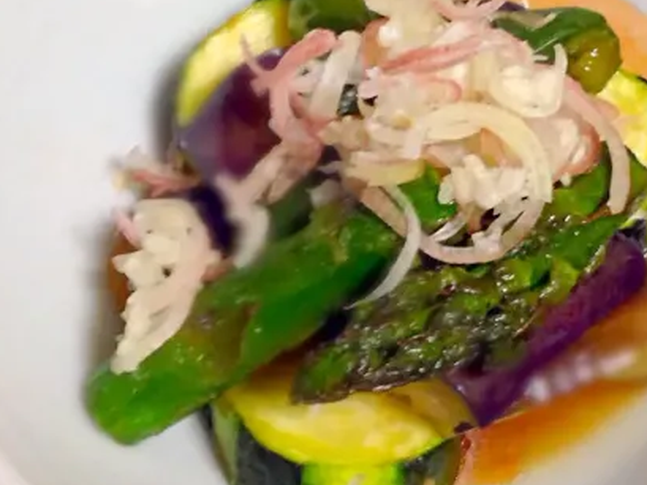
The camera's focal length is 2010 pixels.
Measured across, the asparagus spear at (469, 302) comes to 0.02m.
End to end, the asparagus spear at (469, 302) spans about 0.06m.
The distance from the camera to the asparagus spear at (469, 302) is 0.30m.
